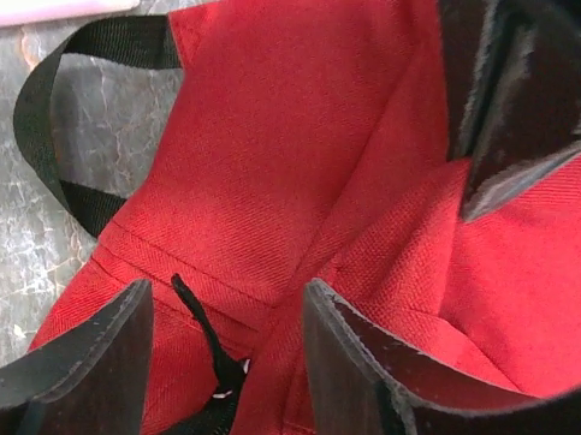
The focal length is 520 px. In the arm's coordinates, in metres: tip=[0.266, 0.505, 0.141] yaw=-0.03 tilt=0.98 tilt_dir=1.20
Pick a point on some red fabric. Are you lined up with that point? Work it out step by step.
Red fabric: pixel (301, 189)
Spot straight below the gripper: (172, 277)
Gap right in the picture: about 0.041 m
Gap up in the picture: about 0.032 m
Picture right, in the arm's axes = (cos(yaw), sin(yaw)) = (cos(-0.03), sin(-0.03)) = (1.000, -0.030)
Picture up, in the arm's axes = (-sin(yaw), cos(yaw)) = (0.030, 1.000)
Move = gap right * picture right + gap up * picture up = 0.041 * (1.000, -0.030) + 0.032 * (0.030, 1.000) = (0.042, 0.031) m
Target = tip + move = (0.266, 0.505) + (0.042, 0.031) = (0.308, 0.536) m
Length of the move = sqrt(0.042^2 + 0.031^2) = 0.052 m
Lined up (within 0.02 m)? 0.052 >= 0.02, so no
